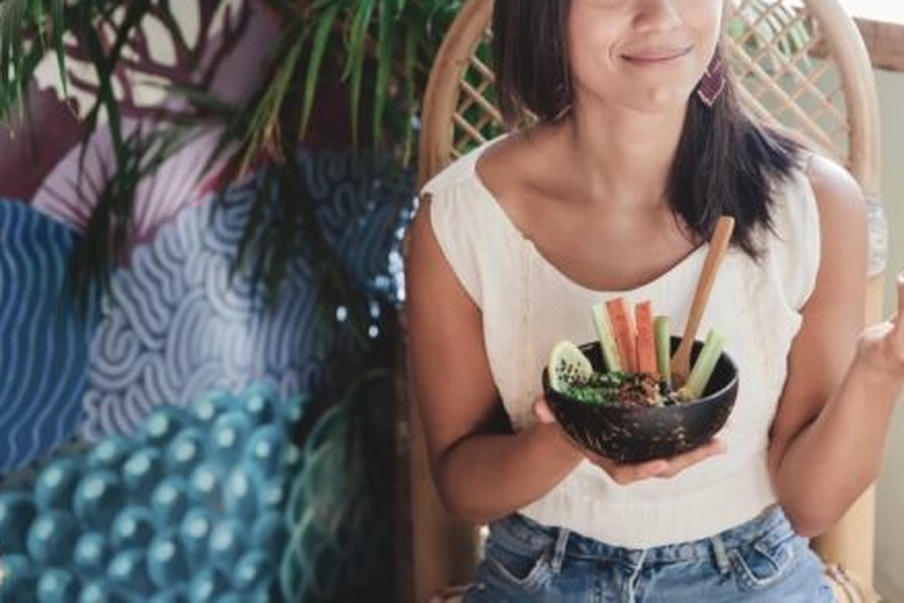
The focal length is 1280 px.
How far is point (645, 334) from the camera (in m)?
0.993
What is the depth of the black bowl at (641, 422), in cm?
91.9
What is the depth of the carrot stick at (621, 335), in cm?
100.1
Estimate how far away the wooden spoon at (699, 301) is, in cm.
102.5
